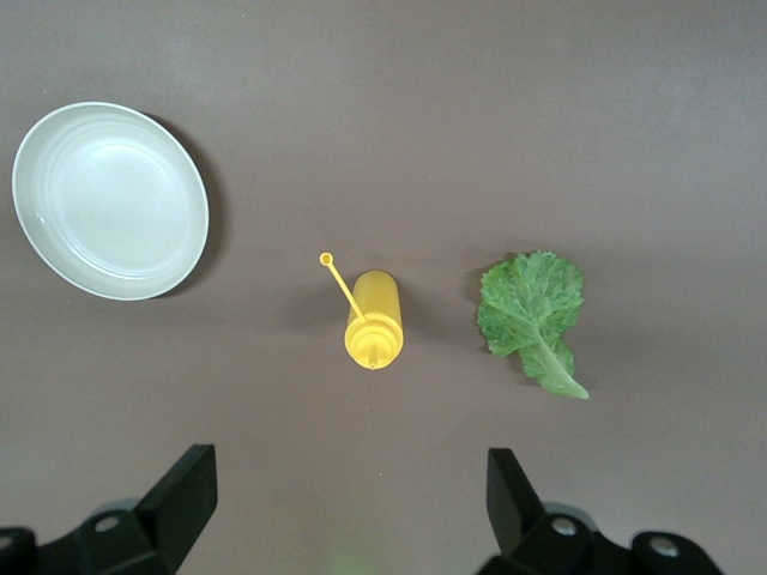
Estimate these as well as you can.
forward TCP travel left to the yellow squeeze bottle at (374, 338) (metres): 0.201
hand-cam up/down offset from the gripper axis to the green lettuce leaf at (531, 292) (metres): 0.018 up
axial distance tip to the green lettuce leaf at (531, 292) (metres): 0.326
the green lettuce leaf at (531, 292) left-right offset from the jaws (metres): 0.166 right
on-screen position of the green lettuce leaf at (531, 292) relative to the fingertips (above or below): above
